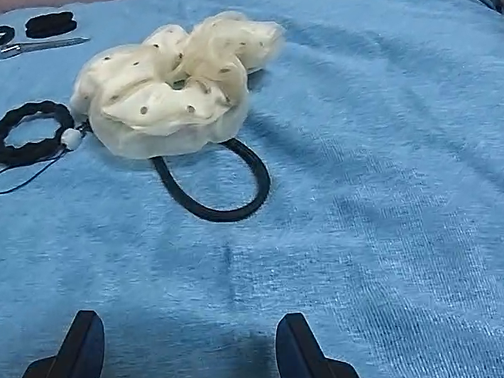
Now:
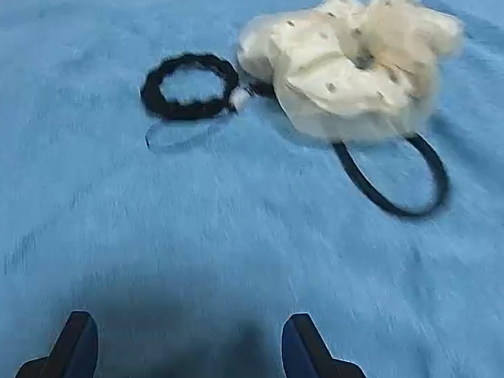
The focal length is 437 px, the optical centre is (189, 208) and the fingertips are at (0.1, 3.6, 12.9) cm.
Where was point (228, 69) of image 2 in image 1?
[64, 112]
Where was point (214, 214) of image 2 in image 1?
[40, 245]
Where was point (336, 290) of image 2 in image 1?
[146, 299]
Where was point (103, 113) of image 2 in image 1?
out of view
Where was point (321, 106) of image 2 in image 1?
[136, 128]
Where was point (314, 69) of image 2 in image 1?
[125, 95]
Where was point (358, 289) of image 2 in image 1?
[170, 295]
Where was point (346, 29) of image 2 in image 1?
[169, 56]
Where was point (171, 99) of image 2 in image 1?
[9, 145]
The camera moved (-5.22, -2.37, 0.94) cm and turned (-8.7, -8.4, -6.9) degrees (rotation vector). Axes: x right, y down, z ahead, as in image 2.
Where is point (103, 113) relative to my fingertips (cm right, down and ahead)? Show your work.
Match in image 1: out of view, so can't triangulate
Depth ≈ 24.6 cm
Right of the camera ≈ -5.0 cm
Down from the camera ≈ -5.5 cm
From the fingertips = (right, down, depth) − fingertips = (-5.0, -5.5, 24.6) − (0.1, 3.6, 12.9) = (-5.1, -9.1, 11.7) cm
Between the fingers? no
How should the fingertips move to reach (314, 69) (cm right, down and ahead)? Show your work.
Match in image 1: (125, 95)
Lens distortion: too large to triangulate
Depth ≈ 20.2 cm
Right of the camera ≈ 6.2 cm
Down from the camera ≈ -6.9 cm
From the fingertips = (right, down, depth) − fingertips = (6.2, -6.9, 20.2) − (0.1, 3.6, 12.9) = (6.1, -10.5, 7.3) cm
Between the fingers? no
